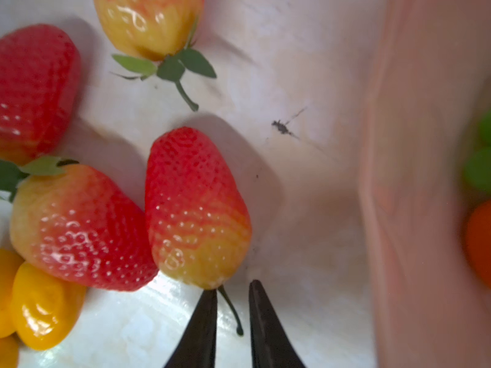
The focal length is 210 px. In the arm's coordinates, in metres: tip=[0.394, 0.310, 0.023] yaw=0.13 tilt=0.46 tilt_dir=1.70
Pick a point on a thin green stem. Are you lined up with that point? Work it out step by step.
Thin green stem: at (235, 316)
Spot straight below the gripper: (235, 285)
Error right in the image: about 0.000 m
Error up in the image: about -0.015 m
Image right, in the arm's axes = (cos(yaw), sin(yaw)) = (cos(0.13), sin(0.13)) = (0.992, 0.130)
Image up, in the arm's axes = (-sin(yaw), cos(yaw)) = (-0.130, 0.992)
Move = error right * image right + error up * image up = 0.000 * (0.992, 0.130) + (-0.015) * (-0.130, 0.992) = (0.002, -0.015) m
New position = tip + move = (0.394, 0.310) + (0.002, -0.015) = (0.396, 0.295) m
Length of the move = sqrt(0.002^2 + (-0.015)^2) = 0.015 m
Lined up (within 0.02 m)? 0.015 < 0.02, so yes
